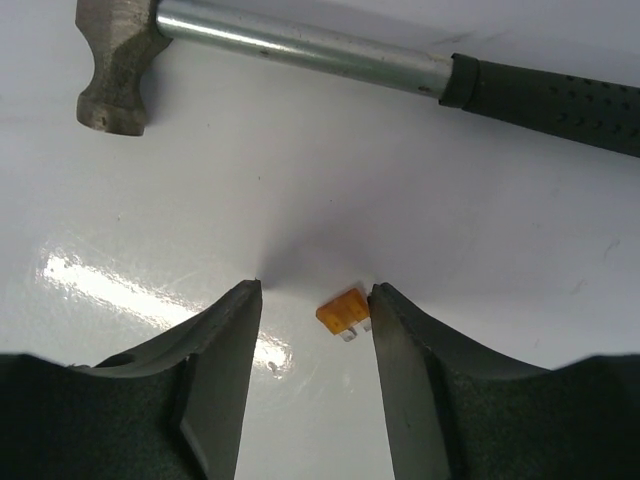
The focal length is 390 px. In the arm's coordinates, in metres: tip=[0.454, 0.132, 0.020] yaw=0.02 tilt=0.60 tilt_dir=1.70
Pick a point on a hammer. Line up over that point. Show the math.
Hammer: at (300, 50)
Spot straight below the gripper: (309, 286)
Offset right in the picture ~ 0.001 m
Offset up in the picture ~ 0.081 m
Picture right, in the arm's axes = (cos(yaw), sin(yaw)) = (cos(0.02), sin(0.02)) = (1.000, 0.020)
Picture up, in the arm's axes = (-sin(yaw), cos(yaw)) = (-0.020, 1.000)
Move = offset right * picture right + offset up * picture up = 0.001 * (1.000, 0.020) + 0.081 * (-0.020, 1.000) = (-0.001, 0.081) m
New position = tip + move = (0.454, 0.132) + (-0.001, 0.081) = (0.453, 0.213) m
Length of the move = sqrt((-0.001)**2 + 0.081**2) = 0.081 m
Lined up to begin with (within 0.02 m)? 0.081 >= 0.02, so no
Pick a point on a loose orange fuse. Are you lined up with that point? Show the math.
Loose orange fuse: at (341, 313)
Spot straight below the gripper: (309, 286)
Offset right in the picture ~ 0.013 m
Offset up in the picture ~ -0.010 m
Picture right, in the arm's axes = (cos(yaw), sin(yaw)) = (cos(0.02), sin(0.02)) = (1.000, 0.020)
Picture up, in the arm's axes = (-sin(yaw), cos(yaw)) = (-0.020, 1.000)
Move = offset right * picture right + offset up * picture up = 0.013 * (1.000, 0.020) + (-0.010) * (-0.020, 1.000) = (0.013, -0.010) m
New position = tip + move = (0.454, 0.132) + (0.013, -0.010) = (0.467, 0.122) m
Length of the move = sqrt(0.013**2 + (-0.010)**2) = 0.016 m
Lined up (within 0.02 m)? 0.016 < 0.02, so yes
